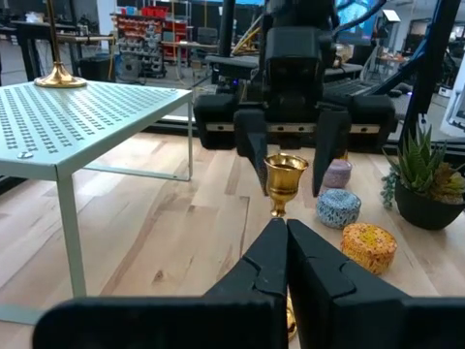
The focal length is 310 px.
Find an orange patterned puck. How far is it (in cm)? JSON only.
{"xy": [367, 242], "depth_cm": 36.3}
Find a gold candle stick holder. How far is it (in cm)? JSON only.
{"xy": [59, 79], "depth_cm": 46.3}
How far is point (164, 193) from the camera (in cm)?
51.4
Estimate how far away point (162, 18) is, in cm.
342.9
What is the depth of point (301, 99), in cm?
28.1
